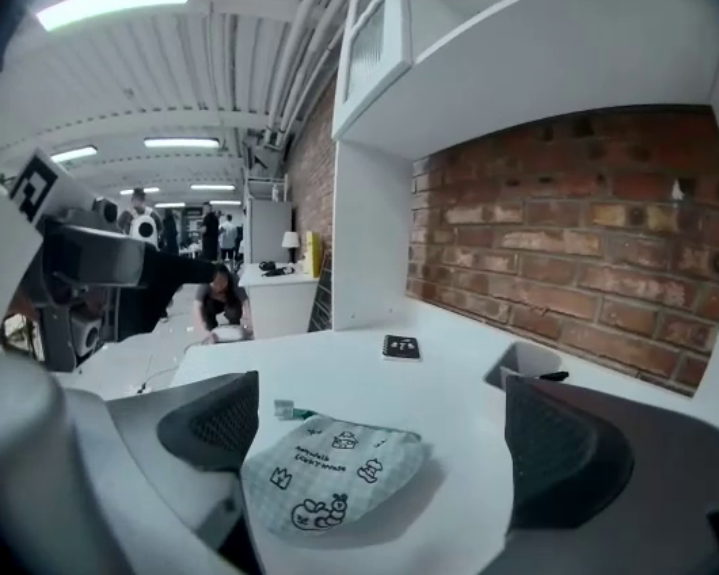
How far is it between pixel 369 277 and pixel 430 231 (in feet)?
0.81

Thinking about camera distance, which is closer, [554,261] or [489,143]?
[554,261]

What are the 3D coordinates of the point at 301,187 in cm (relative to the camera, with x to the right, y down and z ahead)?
(-67.7, -113.4, 217.0)

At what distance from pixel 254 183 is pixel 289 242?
1267 mm

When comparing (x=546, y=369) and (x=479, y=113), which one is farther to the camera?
(x=479, y=113)

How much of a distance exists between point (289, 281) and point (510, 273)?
123.3 cm

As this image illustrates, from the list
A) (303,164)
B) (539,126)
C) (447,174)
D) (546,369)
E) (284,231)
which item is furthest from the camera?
(284,231)

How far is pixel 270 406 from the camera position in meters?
0.28

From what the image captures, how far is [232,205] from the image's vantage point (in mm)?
3727

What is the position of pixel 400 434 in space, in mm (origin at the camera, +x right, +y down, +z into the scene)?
(44, 171, 205)

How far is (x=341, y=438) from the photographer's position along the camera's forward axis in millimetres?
190

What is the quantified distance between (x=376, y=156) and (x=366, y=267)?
307mm

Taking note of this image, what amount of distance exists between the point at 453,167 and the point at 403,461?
2.117 feet

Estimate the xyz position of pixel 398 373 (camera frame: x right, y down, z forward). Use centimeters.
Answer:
(7.0, 16.1, 36.0)

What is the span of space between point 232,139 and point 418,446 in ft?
14.78

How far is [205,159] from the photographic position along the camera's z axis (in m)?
3.16

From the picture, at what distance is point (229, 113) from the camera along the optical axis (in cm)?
214.4

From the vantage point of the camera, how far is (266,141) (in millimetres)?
2587

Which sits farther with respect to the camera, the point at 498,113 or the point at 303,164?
the point at 303,164

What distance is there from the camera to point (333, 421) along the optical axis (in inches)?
8.89

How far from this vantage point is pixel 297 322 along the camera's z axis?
1.37 m

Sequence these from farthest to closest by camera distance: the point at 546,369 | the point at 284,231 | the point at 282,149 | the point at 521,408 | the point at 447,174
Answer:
1. the point at 282,149
2. the point at 284,231
3. the point at 447,174
4. the point at 546,369
5. the point at 521,408

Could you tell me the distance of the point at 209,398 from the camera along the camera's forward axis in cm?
5.5
